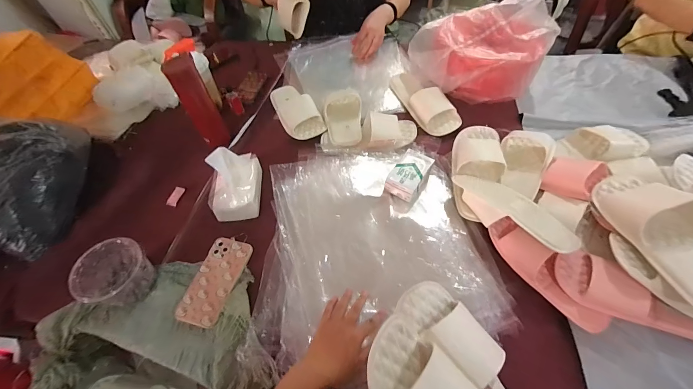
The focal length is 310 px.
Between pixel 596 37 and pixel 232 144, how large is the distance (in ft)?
4.508

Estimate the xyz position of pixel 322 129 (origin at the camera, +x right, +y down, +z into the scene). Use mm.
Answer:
(-60, -165, 775)

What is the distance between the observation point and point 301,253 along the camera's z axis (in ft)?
1.876

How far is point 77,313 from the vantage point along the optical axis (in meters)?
0.534

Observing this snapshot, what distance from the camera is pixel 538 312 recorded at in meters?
0.493

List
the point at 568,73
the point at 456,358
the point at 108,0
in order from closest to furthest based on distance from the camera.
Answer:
the point at 456,358 → the point at 568,73 → the point at 108,0

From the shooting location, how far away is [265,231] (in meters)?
0.621

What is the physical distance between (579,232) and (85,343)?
943 millimetres

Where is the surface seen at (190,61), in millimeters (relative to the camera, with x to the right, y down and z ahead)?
(-326, -277, 644)

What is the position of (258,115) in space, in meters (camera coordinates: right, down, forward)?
(-0.236, -0.211, 0.823)

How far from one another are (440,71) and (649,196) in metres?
0.506

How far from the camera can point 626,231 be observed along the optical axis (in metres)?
0.482

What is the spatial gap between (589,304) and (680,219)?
0.596 ft

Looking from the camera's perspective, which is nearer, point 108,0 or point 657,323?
point 657,323

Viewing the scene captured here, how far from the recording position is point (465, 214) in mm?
607

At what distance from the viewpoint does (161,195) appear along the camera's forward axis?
0.706 meters

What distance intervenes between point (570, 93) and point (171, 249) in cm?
103.0

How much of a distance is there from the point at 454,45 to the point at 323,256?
0.605 m

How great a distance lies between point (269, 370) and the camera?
0.477 meters

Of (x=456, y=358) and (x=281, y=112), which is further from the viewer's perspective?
(x=281, y=112)

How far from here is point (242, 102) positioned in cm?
85.2

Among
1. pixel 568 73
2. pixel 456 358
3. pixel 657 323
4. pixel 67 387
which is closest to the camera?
pixel 456 358

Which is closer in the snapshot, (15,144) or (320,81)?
(15,144)
